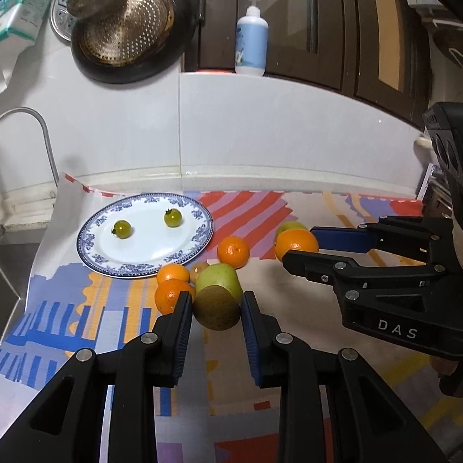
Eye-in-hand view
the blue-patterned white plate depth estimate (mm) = 308
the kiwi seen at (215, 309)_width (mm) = 23
